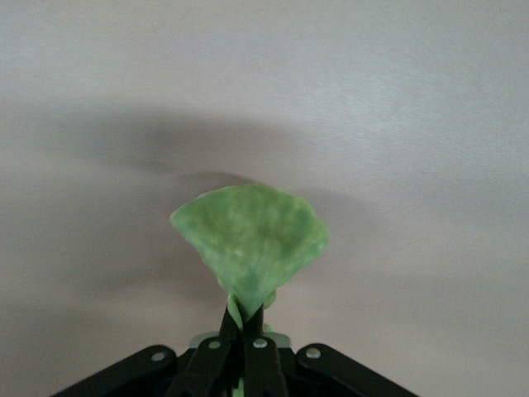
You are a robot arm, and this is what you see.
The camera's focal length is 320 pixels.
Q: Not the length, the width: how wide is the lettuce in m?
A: about 0.060m
